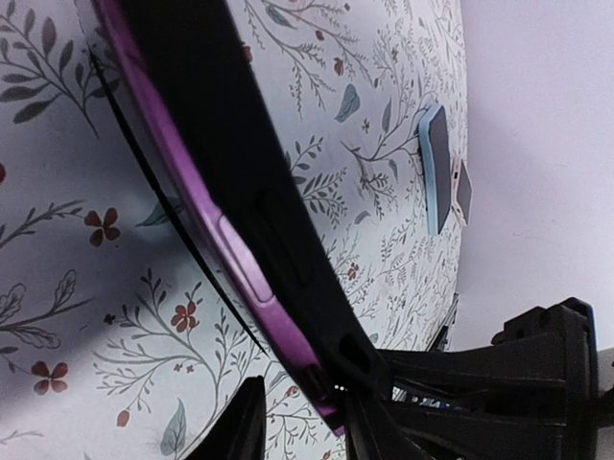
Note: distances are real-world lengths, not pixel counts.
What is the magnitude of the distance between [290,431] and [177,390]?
0.113 metres

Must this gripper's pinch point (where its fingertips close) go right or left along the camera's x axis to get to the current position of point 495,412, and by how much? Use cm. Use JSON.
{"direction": "right", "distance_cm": 7.1}

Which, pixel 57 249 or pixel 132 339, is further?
pixel 132 339

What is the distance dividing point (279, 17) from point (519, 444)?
0.654 feet

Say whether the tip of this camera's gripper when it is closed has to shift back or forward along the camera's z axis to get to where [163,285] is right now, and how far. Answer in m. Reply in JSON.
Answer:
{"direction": "forward", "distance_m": 0.018}

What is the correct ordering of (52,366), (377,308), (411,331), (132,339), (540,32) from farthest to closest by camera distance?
1. (540,32)
2. (411,331)
3. (377,308)
4. (132,339)
5. (52,366)

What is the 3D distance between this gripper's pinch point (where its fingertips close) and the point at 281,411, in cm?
11.1

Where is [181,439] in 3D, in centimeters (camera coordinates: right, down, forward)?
(-5.7, 9.9, 12.2)

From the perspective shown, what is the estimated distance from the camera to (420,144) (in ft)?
1.013

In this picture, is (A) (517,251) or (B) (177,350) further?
(A) (517,251)

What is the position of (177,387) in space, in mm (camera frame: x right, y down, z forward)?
(-54, 68, 119)

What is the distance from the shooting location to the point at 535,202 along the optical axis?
52.4 cm

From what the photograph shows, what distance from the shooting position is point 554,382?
3.22 inches

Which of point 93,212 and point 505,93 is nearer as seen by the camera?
point 93,212

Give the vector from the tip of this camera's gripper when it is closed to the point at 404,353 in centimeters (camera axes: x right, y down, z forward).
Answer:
(3.3, -0.9, 0.7)

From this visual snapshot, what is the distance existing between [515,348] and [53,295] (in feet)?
0.505

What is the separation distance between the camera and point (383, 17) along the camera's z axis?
0.726 feet

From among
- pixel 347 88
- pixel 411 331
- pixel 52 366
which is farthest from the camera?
pixel 411 331

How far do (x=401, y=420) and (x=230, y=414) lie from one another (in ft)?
0.179

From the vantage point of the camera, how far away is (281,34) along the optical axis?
0.139 m

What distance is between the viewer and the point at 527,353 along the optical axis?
0.092m

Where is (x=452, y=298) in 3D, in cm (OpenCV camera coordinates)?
(30.6, 15.1, 61.9)

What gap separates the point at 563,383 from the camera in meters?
0.081

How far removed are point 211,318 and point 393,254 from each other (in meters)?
0.200

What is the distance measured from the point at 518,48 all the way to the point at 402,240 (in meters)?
0.500

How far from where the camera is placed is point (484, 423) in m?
0.081

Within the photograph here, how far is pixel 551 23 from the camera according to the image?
41.2 cm
